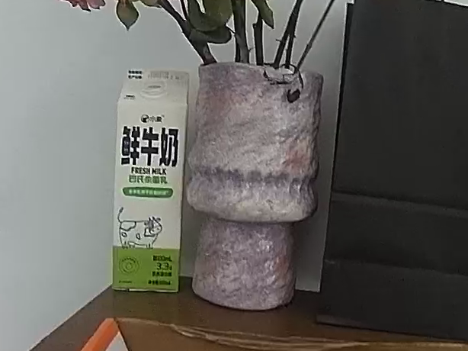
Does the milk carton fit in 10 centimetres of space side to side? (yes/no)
yes
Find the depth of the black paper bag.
about 50.9 centimetres
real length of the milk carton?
about 23.8 centimetres
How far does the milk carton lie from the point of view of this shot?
about 58.3 centimetres
